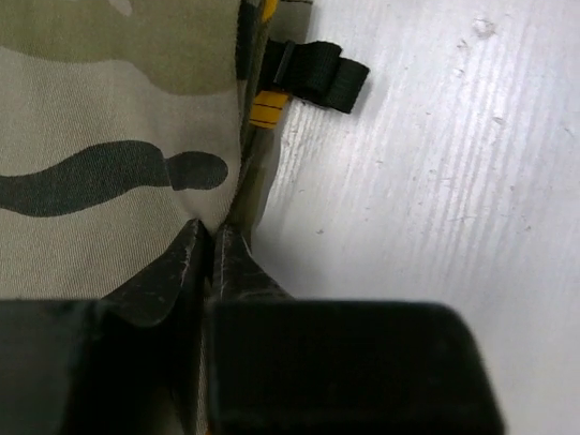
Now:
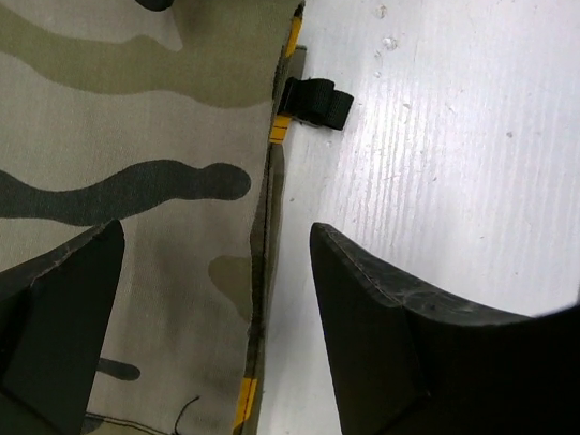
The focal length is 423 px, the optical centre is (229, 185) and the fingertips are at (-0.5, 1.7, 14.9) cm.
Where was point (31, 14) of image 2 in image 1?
out of view
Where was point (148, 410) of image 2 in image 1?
out of view
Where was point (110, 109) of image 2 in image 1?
[66, 80]
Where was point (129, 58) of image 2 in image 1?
[85, 19]
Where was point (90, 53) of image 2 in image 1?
[43, 11]
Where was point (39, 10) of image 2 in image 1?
out of view
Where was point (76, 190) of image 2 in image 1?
[28, 174]
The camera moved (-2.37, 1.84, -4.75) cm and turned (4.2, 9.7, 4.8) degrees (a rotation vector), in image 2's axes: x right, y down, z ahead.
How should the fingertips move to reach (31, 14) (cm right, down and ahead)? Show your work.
Match in image 1: out of view, so can't triangulate
Depth by eye ≈ 17.2 cm
Right of the camera ≈ -8.2 cm
Down from the camera ≈ -7.0 cm
From the fingertips = (right, down, depth) - fingertips = (-8.2, -7.0, 17.2) - (-0.5, 1.7, 14.9) = (-7.7, -8.7, 2.3) cm
Would closing now pinch that exact spot? no
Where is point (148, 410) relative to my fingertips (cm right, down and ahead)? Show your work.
Match in image 1: out of view, so can't triangulate
Depth by eye ≈ 17.4 cm
Right of the camera ≈ -3.4 cm
Down from the camera ≈ 9.4 cm
From the fingertips = (right, down, depth) - fingertips = (-3.4, 9.4, 17.4) - (-0.5, 1.7, 14.9) = (-2.9, 7.7, 2.5) cm
Would closing now pinch that exact spot? no
